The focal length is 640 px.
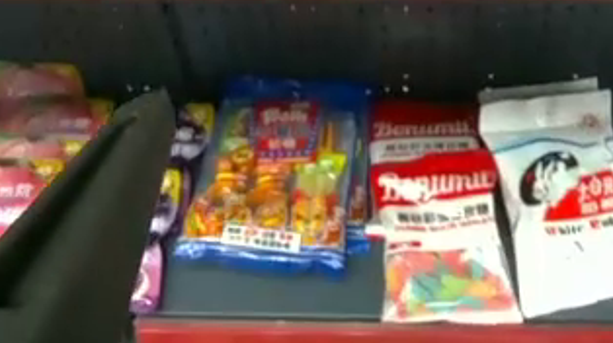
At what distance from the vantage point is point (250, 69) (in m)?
0.722

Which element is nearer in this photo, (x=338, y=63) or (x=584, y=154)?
(x=584, y=154)

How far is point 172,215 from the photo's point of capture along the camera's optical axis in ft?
2.112

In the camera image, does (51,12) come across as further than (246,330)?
Yes

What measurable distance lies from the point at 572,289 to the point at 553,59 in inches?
10.22

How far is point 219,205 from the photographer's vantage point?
2.048 ft

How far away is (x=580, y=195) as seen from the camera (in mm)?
579

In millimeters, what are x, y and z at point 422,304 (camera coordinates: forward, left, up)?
(564, -103, -120)

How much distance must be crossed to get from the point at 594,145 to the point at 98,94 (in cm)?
56.6

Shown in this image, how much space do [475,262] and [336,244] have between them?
0.128 meters

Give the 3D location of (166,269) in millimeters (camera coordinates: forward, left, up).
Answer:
(619, 132, -93)

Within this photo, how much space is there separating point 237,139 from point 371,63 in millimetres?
171

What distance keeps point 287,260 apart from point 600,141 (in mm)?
328

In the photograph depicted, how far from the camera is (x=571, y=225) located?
57.0 centimetres

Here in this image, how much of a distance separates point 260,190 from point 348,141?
0.105 metres

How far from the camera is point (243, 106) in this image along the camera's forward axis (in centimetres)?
69.5

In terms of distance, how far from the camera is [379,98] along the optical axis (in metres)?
0.725

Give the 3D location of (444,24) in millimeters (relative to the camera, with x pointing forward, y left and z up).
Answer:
(651, -143, 155)

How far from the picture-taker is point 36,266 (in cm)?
9.0

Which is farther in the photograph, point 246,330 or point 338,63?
point 338,63

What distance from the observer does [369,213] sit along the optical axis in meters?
0.619
